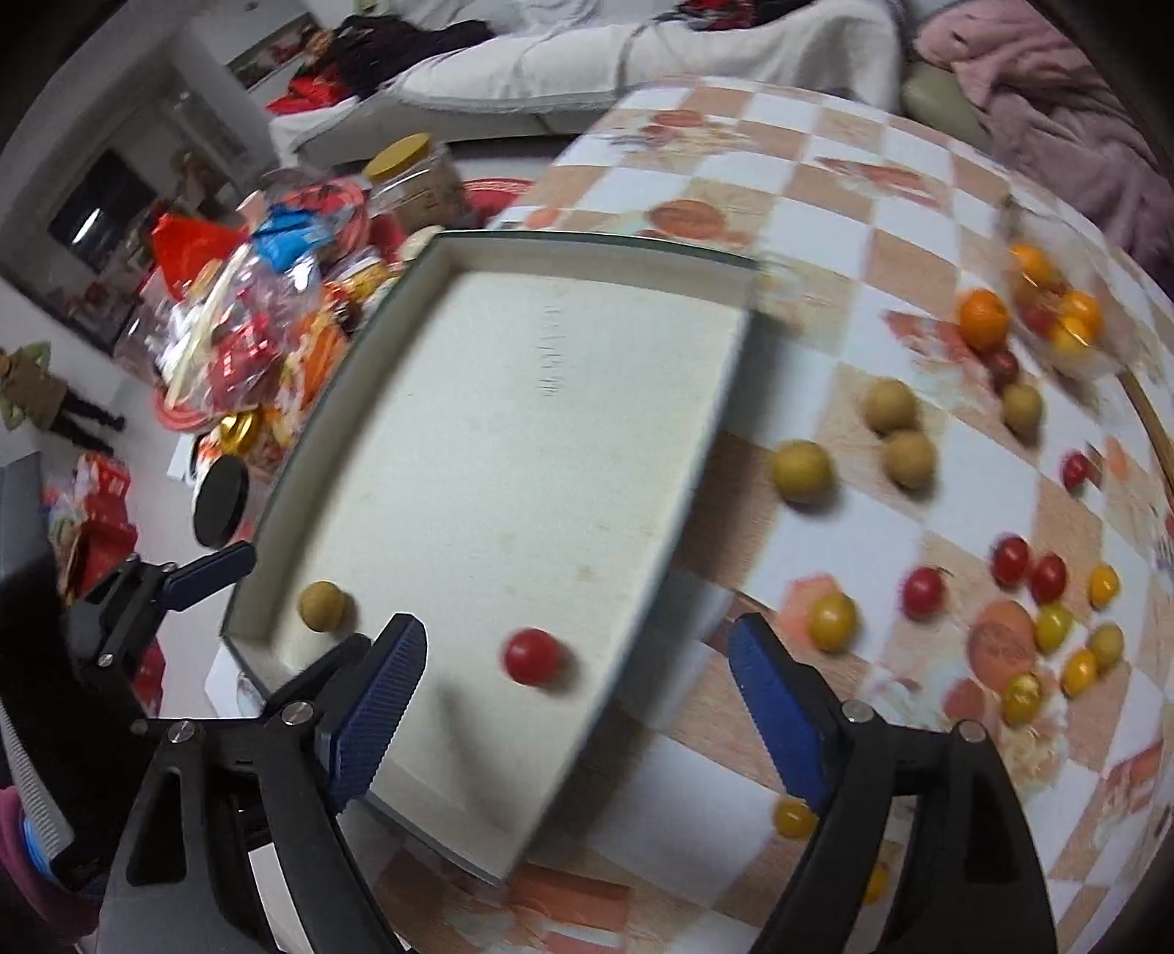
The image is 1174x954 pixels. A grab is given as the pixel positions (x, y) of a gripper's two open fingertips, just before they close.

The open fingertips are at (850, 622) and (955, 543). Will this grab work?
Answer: No

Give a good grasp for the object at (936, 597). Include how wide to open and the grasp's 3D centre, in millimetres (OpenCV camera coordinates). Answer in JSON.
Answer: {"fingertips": [[903, 546], [922, 642]], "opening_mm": 41, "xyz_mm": [138, 38, 143]}

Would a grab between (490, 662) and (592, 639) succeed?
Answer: Yes

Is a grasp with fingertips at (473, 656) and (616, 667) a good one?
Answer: No

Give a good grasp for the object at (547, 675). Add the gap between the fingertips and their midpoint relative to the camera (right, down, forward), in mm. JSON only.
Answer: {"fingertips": [[539, 603], [543, 708]], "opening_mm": 44, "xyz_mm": [-14, 63, 175]}

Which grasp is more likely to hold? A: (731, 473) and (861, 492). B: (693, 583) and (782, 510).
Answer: A

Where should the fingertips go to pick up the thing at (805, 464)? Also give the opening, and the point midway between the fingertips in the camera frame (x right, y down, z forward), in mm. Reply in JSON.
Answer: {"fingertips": [[748, 450], [844, 509]], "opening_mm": 48, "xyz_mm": [91, -9, 170]}

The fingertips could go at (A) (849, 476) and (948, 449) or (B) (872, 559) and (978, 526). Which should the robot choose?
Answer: A

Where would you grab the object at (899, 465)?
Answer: [[855, 448], [930, 434]]

